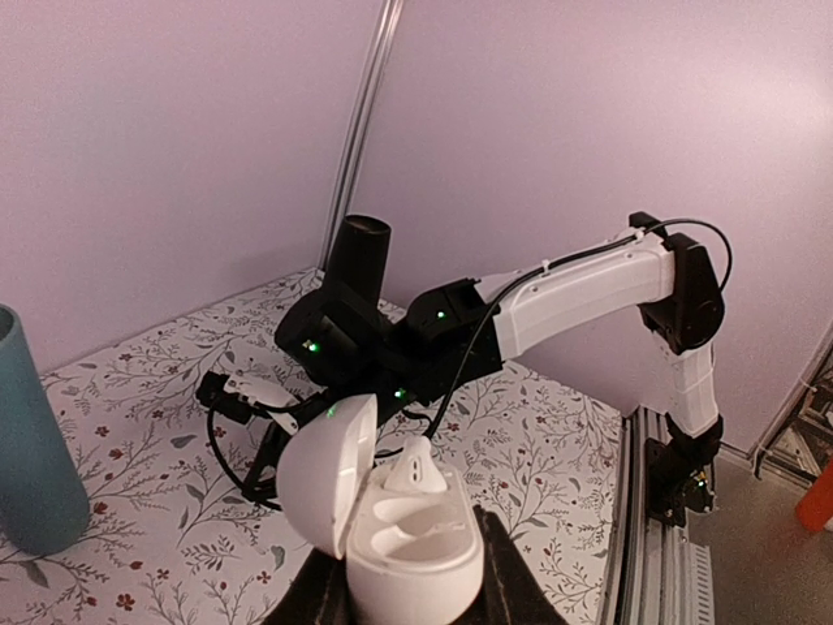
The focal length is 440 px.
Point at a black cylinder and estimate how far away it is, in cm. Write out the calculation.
Position in the image: (357, 259)
Opposite edges: (331, 253), (385, 263)
Apparent span = sqrt((385 - 331)^2 + (263 - 253)^2) = 55 px
Real span: about 7.7 cm
Distance from the camera = focal length * real span / apparent span = 440 * 7.7 / 55 = 61.6 cm
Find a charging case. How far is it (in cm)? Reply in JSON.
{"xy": [397, 517], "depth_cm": 7.3}
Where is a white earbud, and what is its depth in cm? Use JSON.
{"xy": [414, 474], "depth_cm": 8.3}
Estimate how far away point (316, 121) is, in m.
0.762
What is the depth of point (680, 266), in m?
0.340
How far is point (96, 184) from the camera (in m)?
0.429
